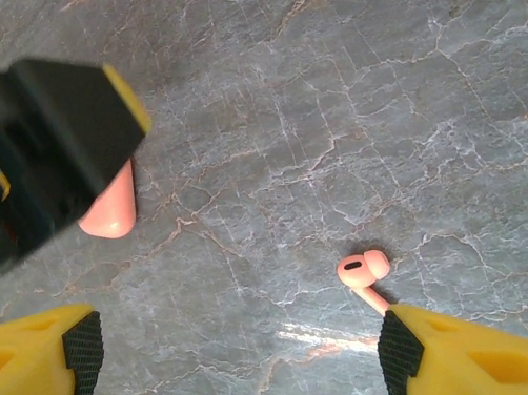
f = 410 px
> In a straight line, how far is the coral-pink earbud seen at [363, 270] from the fingertips?
10.5 cm
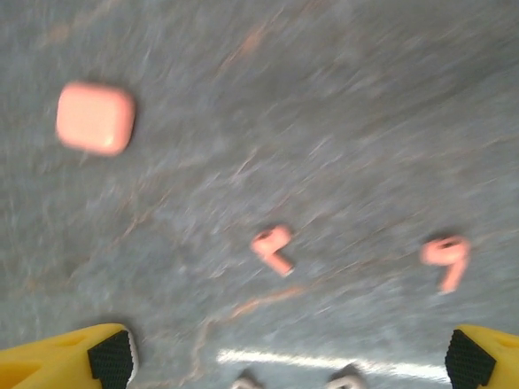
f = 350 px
> In a straight line, how far is the coral-pink earbud seen at [273, 250] from the fingertips?
12.9 cm
